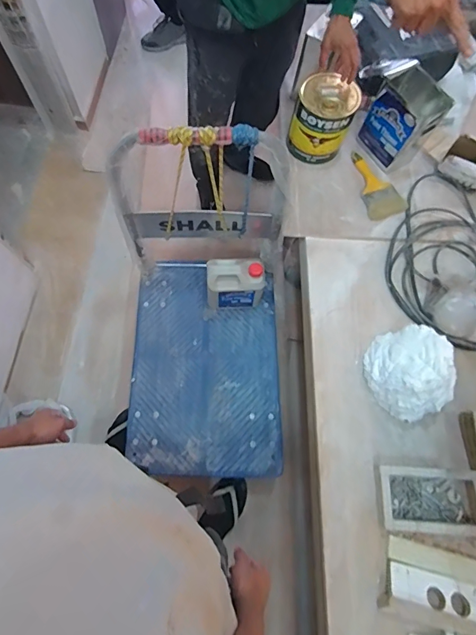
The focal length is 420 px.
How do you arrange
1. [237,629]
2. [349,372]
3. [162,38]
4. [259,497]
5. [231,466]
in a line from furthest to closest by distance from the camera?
[162,38]
[259,497]
[231,466]
[349,372]
[237,629]

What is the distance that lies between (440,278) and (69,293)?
4.109 ft

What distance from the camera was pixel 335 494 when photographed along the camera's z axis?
1034 mm

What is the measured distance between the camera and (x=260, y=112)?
4.406 feet

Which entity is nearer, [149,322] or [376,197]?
[376,197]

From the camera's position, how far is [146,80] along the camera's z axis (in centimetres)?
190.9

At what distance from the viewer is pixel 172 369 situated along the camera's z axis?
1.42 metres

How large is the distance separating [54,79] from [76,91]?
0.586 ft

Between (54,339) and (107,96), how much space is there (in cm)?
124.4

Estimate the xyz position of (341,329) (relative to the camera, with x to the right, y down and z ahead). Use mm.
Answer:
(260, 22, 1119)

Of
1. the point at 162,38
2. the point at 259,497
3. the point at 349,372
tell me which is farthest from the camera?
the point at 162,38

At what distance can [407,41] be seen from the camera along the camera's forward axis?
1192 millimetres

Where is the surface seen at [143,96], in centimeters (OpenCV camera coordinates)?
(-46.6, -110.0, 191.8)

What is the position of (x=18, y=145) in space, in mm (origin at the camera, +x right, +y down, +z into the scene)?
(-1024, -801, 1785)

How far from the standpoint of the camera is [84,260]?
5.264 ft

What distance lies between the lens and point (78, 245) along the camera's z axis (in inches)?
64.06

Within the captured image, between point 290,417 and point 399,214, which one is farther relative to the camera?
point 290,417

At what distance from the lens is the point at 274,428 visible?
4.536 feet

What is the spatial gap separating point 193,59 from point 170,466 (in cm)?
116.3

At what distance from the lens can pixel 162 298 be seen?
4.836 ft

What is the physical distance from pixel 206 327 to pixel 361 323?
0.54m

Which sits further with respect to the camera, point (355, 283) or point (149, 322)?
point (149, 322)

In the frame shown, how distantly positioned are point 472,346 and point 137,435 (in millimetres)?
957
